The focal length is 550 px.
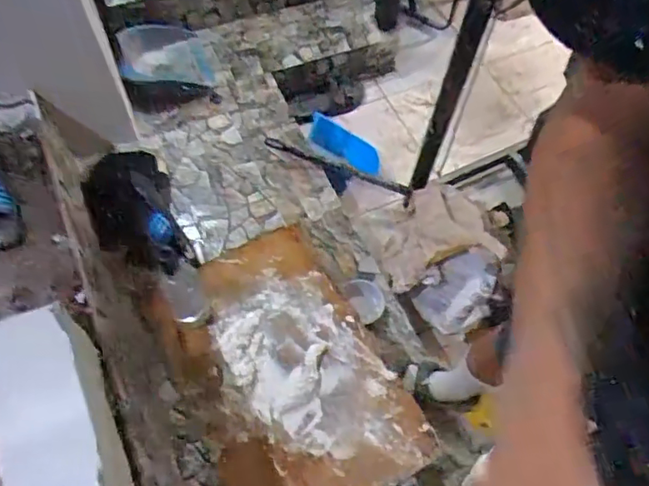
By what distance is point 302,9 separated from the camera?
1.771 metres

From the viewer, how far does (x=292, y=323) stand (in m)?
1.193

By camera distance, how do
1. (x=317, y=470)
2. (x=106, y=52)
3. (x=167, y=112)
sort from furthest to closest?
(x=167, y=112)
(x=106, y=52)
(x=317, y=470)

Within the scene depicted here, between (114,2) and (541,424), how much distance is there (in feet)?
5.471

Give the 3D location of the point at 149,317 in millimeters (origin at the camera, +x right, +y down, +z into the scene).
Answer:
(-355, 151, 1097)

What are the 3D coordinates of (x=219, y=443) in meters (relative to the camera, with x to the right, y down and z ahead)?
(-0.202, 0.387, 1.044)

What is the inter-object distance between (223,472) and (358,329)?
0.402m

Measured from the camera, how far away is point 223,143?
1.454m

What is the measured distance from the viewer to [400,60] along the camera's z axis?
2.123 meters

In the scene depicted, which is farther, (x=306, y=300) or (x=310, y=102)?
(x=310, y=102)

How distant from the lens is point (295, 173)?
5.069ft

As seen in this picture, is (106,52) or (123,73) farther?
(123,73)

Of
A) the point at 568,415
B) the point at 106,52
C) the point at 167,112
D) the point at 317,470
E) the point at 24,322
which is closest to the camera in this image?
the point at 24,322

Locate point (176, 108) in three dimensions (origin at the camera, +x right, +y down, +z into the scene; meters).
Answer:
(-0.458, -0.416, 1.674)

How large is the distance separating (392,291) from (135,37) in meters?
1.134

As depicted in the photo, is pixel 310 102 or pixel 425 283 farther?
pixel 310 102

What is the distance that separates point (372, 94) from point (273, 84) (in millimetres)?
481

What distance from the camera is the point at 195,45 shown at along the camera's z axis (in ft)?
5.772

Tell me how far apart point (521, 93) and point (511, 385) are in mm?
1120

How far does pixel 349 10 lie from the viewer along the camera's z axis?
70.51 inches

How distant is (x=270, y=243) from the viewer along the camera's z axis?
4.272 feet

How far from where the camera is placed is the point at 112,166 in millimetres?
1302

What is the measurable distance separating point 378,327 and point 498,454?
383mm
